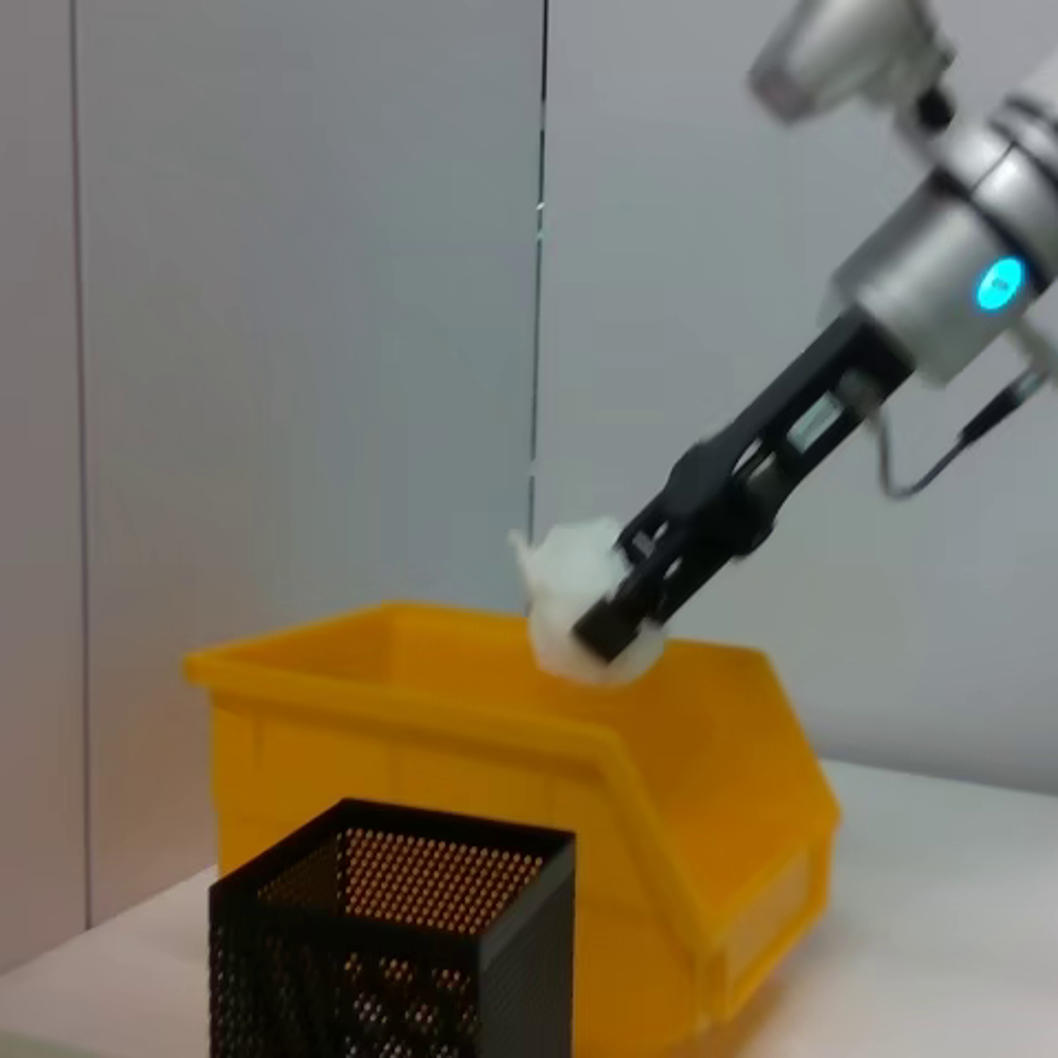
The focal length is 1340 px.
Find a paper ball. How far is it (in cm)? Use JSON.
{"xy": [567, 583], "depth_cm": 48.9}
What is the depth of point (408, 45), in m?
0.724
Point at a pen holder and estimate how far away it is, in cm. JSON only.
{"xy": [393, 937], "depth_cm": 31.0}
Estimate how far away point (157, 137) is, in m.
0.556
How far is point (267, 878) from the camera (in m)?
0.351
